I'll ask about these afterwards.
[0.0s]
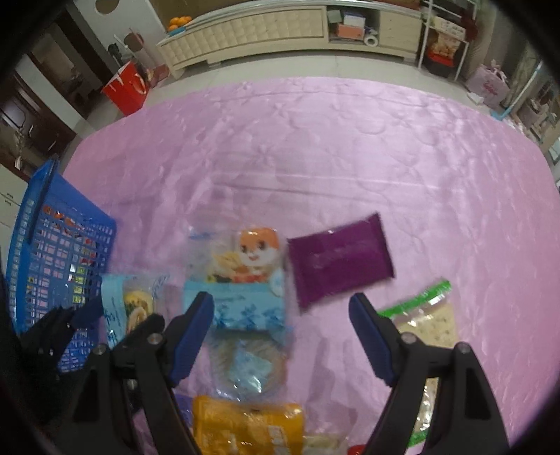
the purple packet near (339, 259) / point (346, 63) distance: 1.305 meters
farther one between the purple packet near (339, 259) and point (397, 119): point (397, 119)
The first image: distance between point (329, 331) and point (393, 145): 0.190 meters
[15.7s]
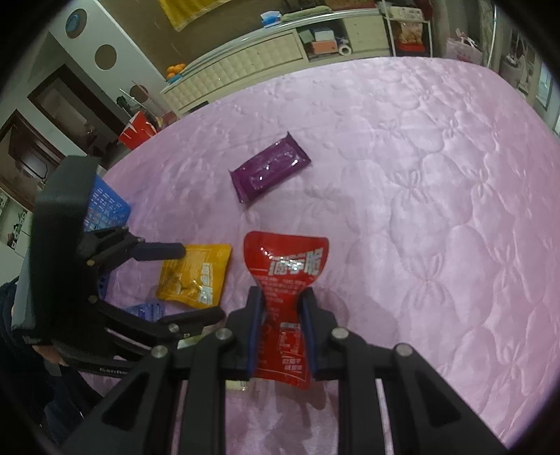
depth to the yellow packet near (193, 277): 0.179 meters
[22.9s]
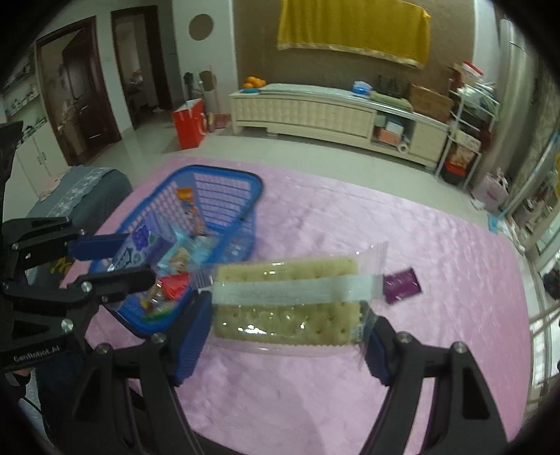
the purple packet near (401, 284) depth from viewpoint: 0.317 meters
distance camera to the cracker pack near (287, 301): 0.094 meters
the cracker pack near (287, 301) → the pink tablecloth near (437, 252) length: 0.423 meters
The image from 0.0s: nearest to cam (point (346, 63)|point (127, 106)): point (346, 63)
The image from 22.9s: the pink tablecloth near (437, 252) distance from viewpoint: 0.362 meters
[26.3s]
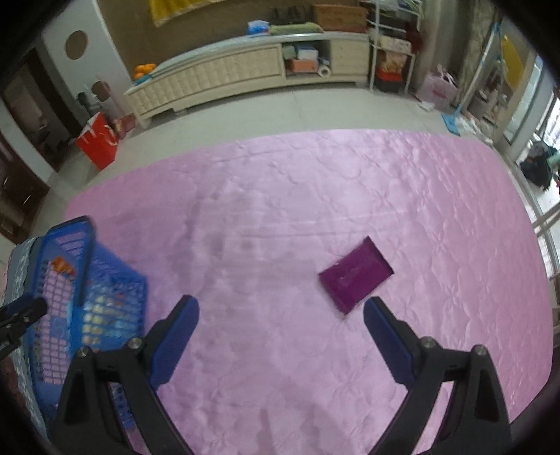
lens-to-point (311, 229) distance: 0.255 meters
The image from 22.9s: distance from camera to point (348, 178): 1.257 meters
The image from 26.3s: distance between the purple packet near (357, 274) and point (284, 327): 0.095 meters
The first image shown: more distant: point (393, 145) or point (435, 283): point (393, 145)
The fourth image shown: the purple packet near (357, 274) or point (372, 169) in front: the purple packet near (357, 274)
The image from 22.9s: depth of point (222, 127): 1.840 meters
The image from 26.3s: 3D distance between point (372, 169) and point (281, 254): 0.185 meters
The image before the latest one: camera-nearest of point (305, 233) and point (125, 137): point (305, 233)
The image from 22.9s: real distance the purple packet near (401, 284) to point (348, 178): 1.065 meters
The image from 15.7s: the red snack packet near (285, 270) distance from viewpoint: 0.119 meters
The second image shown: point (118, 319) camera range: 0.093 meters
